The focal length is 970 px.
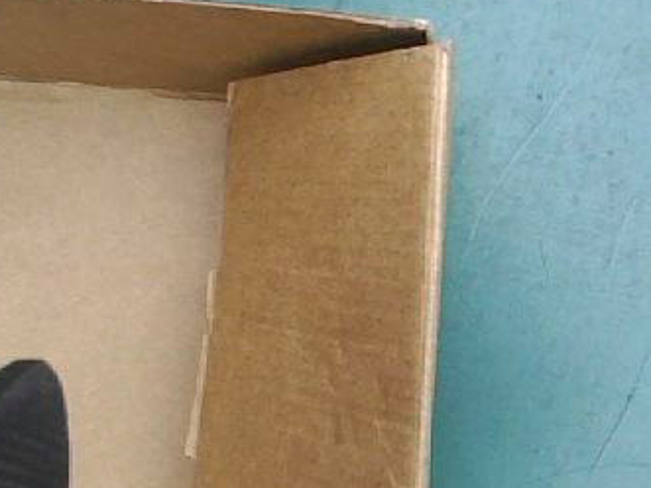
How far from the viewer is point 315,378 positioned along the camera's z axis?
26.2 cm

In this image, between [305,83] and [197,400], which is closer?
[305,83]

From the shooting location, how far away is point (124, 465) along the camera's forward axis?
1.135 feet

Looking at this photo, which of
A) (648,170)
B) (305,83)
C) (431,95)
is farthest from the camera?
(648,170)

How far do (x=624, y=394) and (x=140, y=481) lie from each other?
0.168m

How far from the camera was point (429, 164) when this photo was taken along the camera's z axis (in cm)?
23.2

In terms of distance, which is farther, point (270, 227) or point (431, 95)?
point (270, 227)

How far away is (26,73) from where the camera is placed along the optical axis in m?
0.344

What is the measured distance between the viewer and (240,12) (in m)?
0.241

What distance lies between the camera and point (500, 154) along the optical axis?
33.7 centimetres

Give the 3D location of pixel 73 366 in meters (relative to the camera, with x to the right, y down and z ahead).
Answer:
(-0.087, 0.042, 0.350)

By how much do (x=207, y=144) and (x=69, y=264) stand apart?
0.211ft

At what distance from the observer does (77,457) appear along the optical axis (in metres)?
0.348

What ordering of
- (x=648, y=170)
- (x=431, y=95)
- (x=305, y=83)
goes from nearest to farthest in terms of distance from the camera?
(x=431, y=95) → (x=305, y=83) → (x=648, y=170)

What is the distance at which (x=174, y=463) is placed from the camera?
34.4 centimetres

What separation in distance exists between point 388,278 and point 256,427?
0.225 ft

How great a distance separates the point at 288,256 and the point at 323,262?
0.017 meters

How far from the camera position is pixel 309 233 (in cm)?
26.9

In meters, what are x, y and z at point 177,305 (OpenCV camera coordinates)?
(-0.052, 0.021, 0.347)

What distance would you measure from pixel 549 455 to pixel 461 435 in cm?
3.0

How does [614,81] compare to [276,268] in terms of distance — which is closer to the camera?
[276,268]

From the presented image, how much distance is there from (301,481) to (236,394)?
4.0cm

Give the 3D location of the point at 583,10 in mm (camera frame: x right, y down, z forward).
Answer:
(91, -82, 335)
